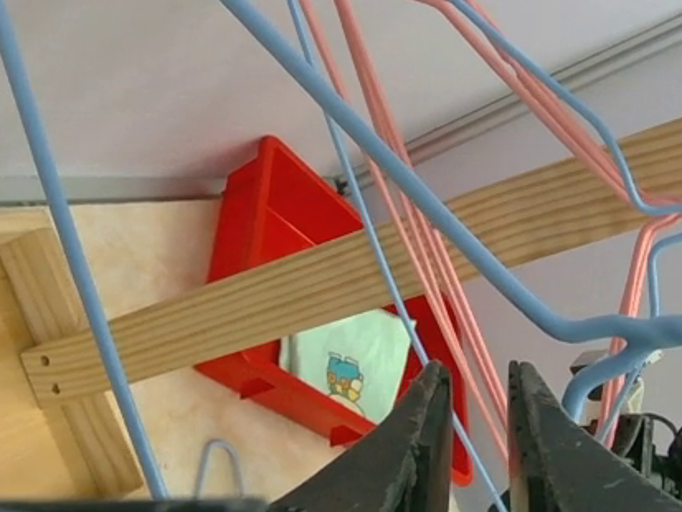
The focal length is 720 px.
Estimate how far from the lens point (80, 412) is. 58.0 cm from the camera.
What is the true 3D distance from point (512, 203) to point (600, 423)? Around 28.1 cm.
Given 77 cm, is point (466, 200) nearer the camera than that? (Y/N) Y
